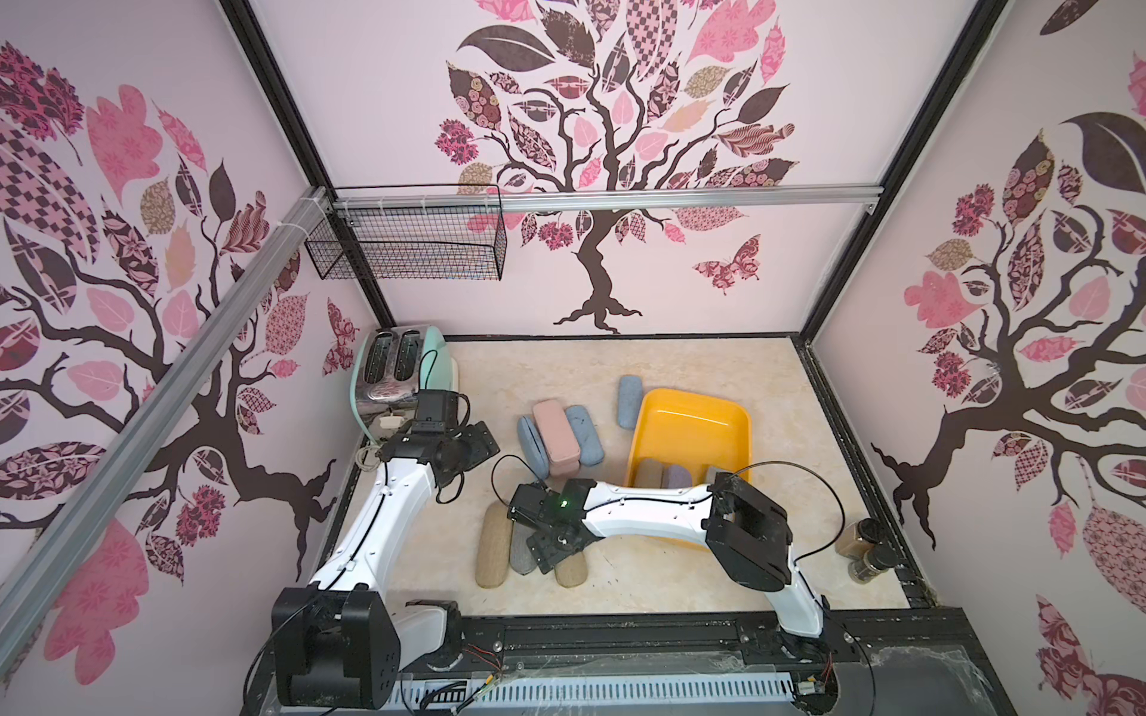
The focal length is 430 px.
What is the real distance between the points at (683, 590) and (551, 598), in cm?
24.8
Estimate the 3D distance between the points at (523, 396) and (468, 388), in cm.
14.6
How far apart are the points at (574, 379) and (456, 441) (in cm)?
48.2
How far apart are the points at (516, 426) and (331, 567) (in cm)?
60.7
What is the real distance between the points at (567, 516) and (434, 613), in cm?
24.6
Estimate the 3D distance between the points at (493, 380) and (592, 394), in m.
0.264
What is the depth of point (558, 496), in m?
0.682
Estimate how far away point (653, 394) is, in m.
1.021
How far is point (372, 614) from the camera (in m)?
0.402
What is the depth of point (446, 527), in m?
0.895
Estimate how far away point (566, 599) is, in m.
0.806
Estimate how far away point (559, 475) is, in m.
0.945
